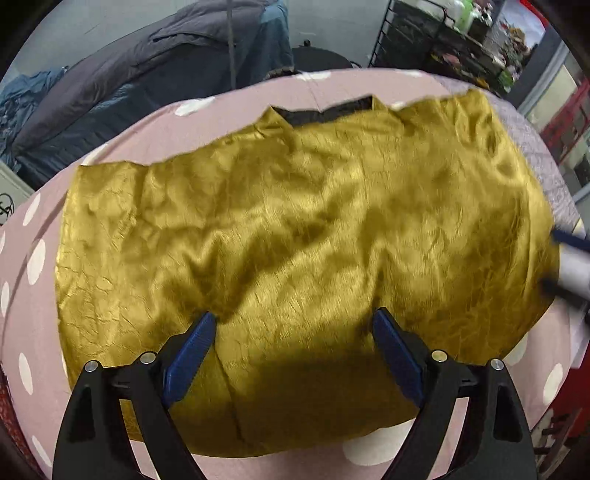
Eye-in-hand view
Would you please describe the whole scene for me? A shiny garment made of gold fabric lies across a pink surface with white polka dots, with black gripper fingers reaching in from the lower edge. Dark blue and grey fabric is heaped in the upper left, and assorted items are visible in the upper right background.
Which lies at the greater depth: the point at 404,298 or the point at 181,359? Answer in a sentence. The point at 404,298 sits farther back.
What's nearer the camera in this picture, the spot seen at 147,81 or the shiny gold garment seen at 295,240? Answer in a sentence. Pretty sure it's the shiny gold garment.
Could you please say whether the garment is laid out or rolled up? The garment is laid out across the surface.
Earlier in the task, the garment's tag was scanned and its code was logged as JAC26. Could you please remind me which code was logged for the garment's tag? The code was JAC26.
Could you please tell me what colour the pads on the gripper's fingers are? The pads on the gripper's fingers are dark blue.
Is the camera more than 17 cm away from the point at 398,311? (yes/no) No
